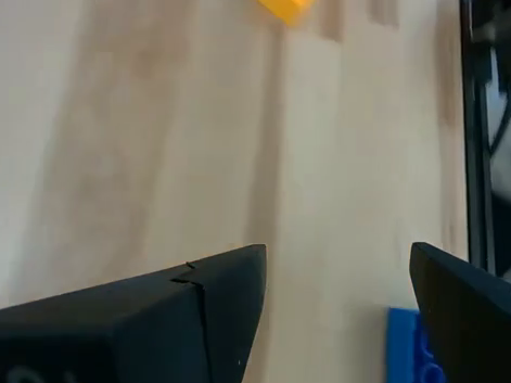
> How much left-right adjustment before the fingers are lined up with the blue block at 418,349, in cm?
4.6 cm right
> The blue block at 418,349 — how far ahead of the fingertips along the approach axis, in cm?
~4.4 cm
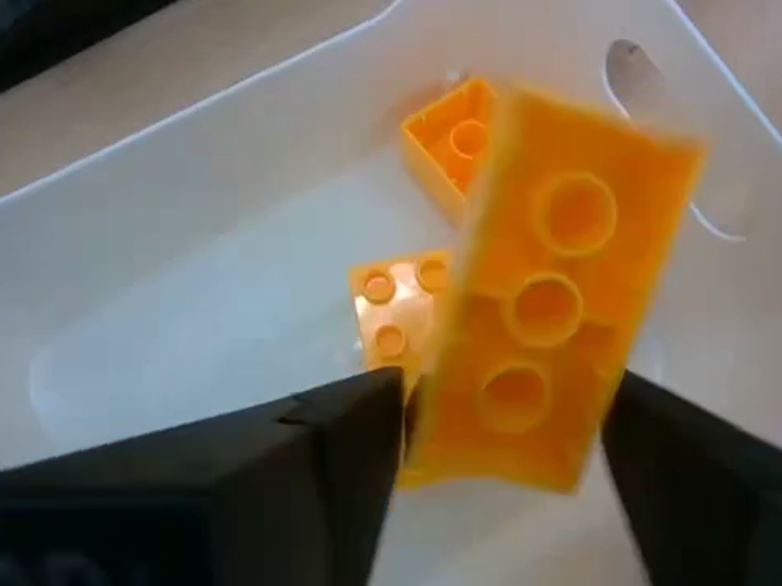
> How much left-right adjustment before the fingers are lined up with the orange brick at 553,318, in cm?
0.6 cm right
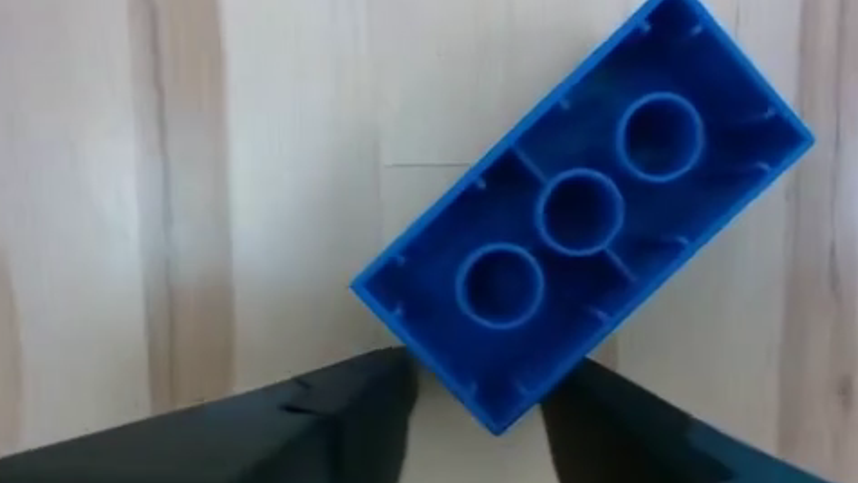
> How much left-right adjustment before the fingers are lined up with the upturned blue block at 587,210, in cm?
1.3 cm right
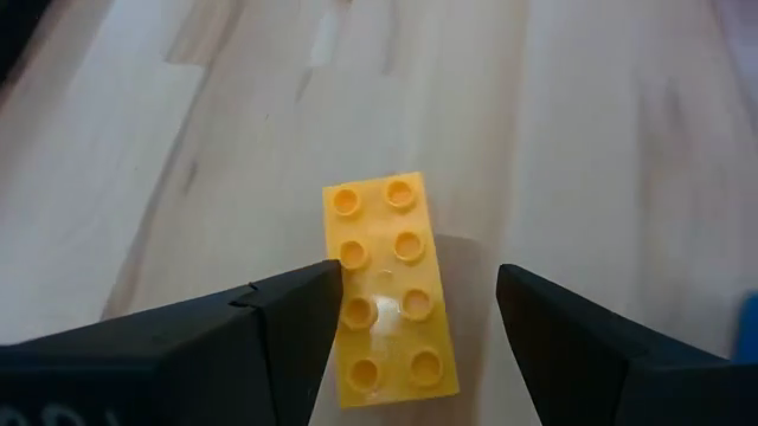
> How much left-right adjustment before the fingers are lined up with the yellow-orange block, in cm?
0.8 cm left
